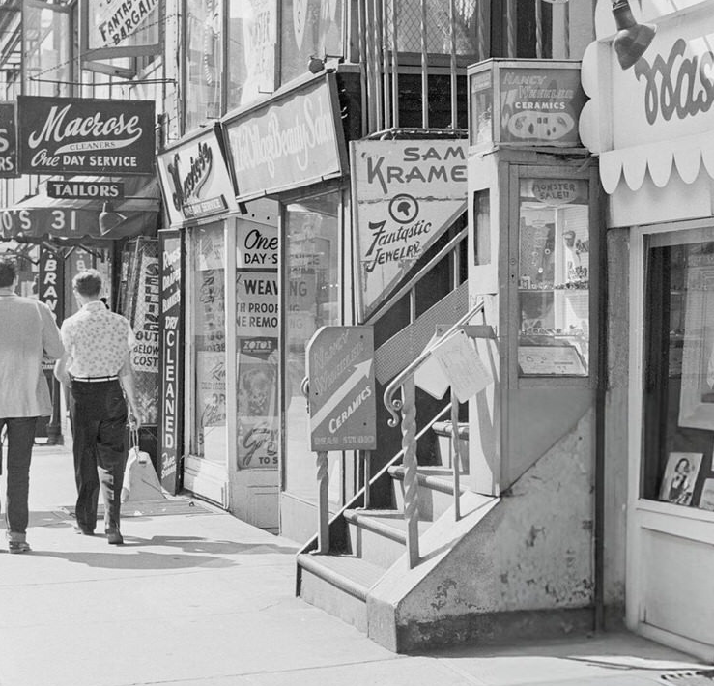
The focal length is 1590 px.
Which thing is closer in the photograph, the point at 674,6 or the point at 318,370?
the point at 674,6

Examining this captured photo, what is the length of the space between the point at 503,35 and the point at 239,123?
9.73 ft

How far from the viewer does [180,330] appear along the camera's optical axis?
15134mm

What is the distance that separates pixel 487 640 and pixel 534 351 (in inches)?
56.0

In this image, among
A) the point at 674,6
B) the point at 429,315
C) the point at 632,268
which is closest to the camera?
the point at 674,6

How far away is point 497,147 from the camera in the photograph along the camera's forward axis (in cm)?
766

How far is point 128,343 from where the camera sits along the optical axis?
11.3m

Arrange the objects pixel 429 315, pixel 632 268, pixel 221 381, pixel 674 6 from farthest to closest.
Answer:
pixel 221 381
pixel 429 315
pixel 632 268
pixel 674 6

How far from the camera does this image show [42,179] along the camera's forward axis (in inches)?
912

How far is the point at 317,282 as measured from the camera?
11819mm

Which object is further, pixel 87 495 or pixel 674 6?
pixel 87 495

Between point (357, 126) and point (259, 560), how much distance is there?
296 cm

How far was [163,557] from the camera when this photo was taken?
1081 cm

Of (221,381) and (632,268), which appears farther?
(221,381)

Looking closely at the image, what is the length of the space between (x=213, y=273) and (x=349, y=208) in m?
4.16

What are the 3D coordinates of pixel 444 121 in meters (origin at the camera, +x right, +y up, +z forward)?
(0.57, 1.43, 10.19)

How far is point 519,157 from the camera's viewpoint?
7697 millimetres

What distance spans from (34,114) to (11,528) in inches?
223

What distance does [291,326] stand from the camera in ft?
39.7

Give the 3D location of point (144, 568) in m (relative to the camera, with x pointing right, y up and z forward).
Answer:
(-1.37, -1.45, 10.29)

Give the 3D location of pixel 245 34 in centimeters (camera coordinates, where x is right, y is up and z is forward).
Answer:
(-93, 258, 1325)

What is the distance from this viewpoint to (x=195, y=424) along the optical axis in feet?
49.1

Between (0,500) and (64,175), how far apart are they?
197 inches
